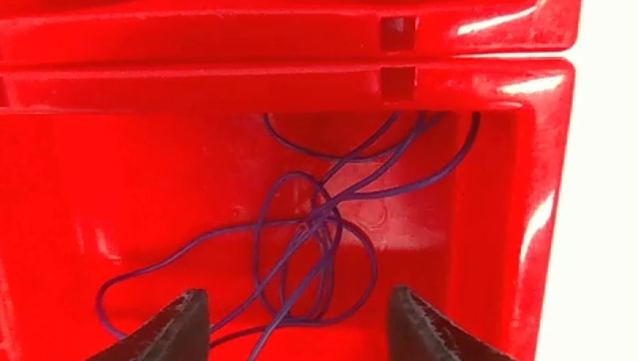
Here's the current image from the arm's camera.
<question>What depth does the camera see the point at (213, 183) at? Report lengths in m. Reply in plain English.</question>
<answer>The point at (213, 183) has a depth from the camera of 0.215 metres.</answer>
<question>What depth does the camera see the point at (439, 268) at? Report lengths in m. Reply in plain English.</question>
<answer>The point at (439, 268) has a depth from the camera of 0.216 metres.</answer>
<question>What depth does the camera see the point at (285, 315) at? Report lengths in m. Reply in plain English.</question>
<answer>The point at (285, 315) has a depth from the camera of 0.222 metres.</answer>
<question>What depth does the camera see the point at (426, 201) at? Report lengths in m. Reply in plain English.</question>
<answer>The point at (426, 201) has a depth from the camera of 0.209 metres.</answer>
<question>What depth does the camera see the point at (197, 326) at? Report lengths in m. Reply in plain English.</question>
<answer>The point at (197, 326) has a depth from the camera of 0.124 metres.</answer>
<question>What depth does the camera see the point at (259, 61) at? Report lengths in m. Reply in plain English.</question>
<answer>The point at (259, 61) has a depth from the camera of 0.125 metres.</answer>
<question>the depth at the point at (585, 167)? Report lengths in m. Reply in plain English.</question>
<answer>The range from the camera to the point at (585, 167) is 0.203 metres.</answer>
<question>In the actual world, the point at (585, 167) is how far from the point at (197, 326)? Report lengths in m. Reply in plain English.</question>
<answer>The point at (585, 167) and the point at (197, 326) sit about 0.146 metres from each other.</answer>
